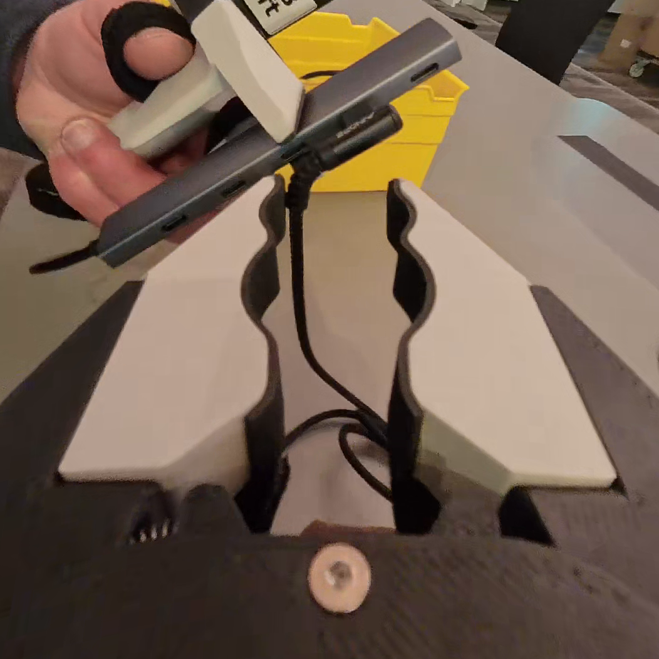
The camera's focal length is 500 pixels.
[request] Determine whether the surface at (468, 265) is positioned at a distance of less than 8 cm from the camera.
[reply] Nope.
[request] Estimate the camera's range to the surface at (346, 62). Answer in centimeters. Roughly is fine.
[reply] 51 cm.
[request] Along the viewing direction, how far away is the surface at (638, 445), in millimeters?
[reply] 70 mm.
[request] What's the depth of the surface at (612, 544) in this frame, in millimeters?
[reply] 62 mm.
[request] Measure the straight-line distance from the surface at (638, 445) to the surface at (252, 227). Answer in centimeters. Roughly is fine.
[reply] 8 cm.
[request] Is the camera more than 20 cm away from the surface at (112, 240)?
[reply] Nope.
